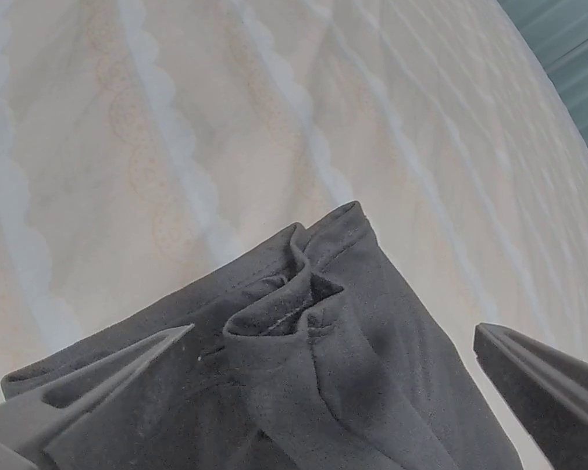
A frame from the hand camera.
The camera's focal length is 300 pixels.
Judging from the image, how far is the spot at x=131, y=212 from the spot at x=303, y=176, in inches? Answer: Close to 4in.
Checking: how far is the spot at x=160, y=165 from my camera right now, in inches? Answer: Estimated at 5in.
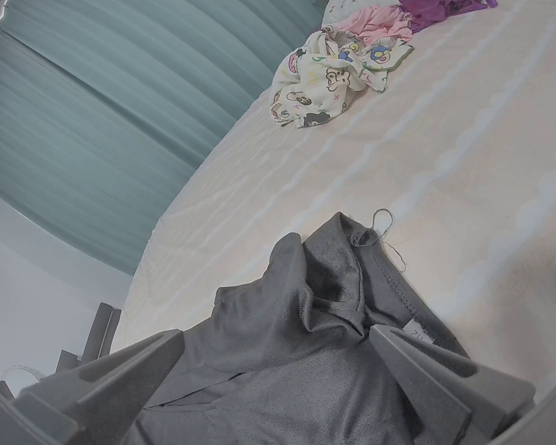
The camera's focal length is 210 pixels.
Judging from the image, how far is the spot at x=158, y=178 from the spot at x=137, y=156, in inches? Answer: Close to 10in.
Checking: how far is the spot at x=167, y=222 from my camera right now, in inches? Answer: Estimated at 40in.
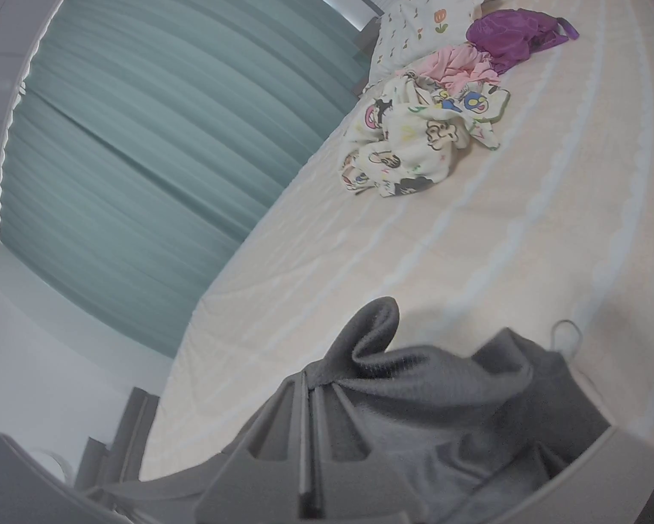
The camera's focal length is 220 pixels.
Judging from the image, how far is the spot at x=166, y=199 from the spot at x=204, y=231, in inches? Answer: Close to 14in.
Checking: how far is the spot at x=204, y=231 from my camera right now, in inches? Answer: Estimated at 56in.
